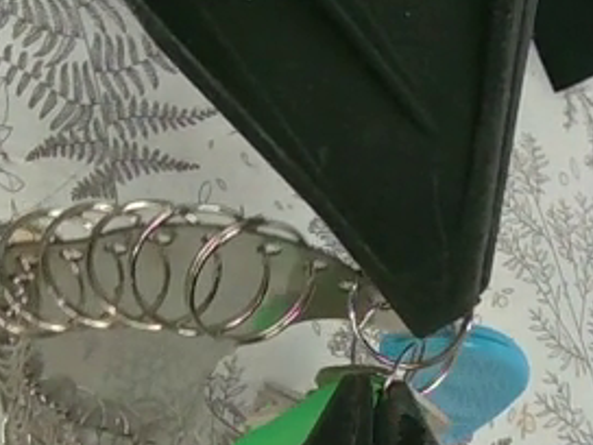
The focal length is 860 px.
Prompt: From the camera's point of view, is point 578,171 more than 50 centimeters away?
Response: No

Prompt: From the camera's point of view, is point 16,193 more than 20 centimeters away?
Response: Yes

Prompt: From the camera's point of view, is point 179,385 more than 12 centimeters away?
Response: Yes

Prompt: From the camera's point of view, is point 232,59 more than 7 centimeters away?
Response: Yes

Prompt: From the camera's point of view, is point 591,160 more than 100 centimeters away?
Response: No

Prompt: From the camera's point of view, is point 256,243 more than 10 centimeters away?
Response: Yes

